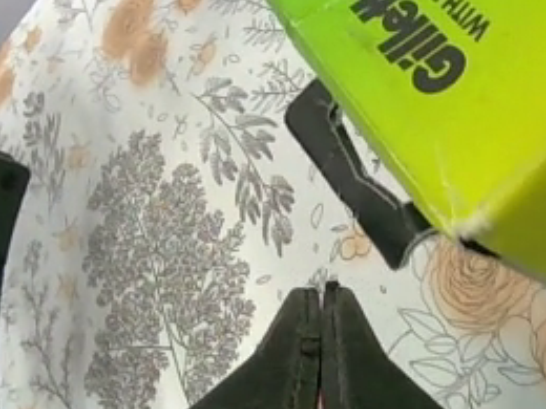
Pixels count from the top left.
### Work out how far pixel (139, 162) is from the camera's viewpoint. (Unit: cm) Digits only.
39.3

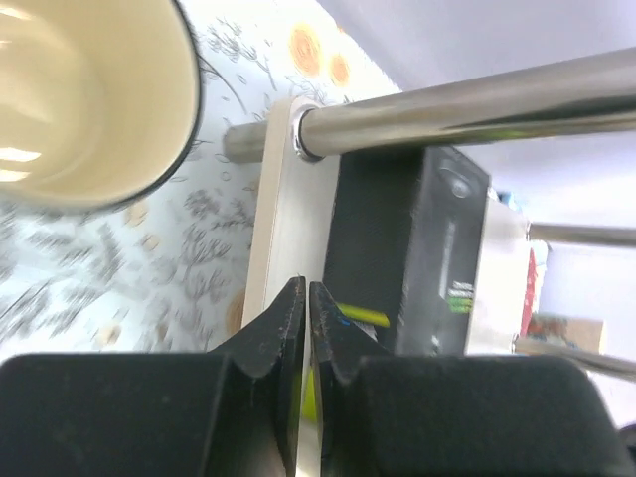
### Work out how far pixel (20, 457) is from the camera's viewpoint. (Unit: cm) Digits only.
2.9

